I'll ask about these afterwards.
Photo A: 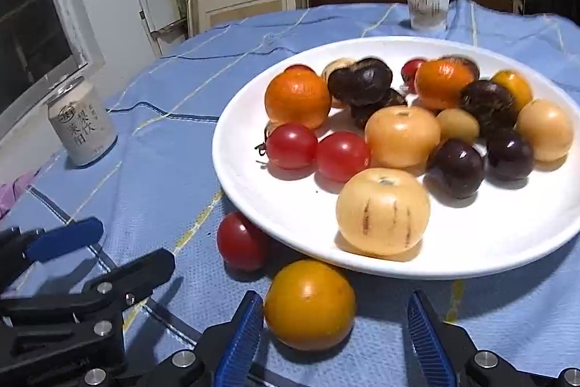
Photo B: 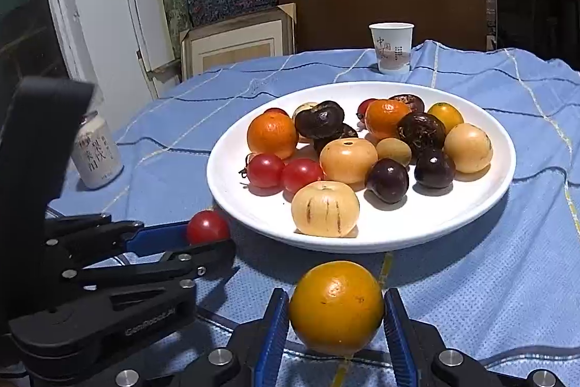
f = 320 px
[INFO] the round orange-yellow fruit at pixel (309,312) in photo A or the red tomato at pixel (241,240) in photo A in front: the round orange-yellow fruit
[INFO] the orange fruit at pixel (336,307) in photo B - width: 3 cm
